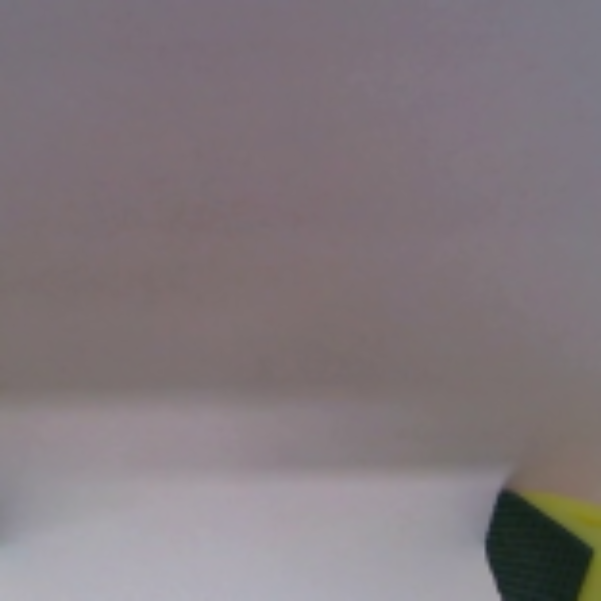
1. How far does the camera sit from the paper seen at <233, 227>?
~7.0cm
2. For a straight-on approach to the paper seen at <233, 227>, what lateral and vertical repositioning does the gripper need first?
0.1cm to the left and 5.1cm up
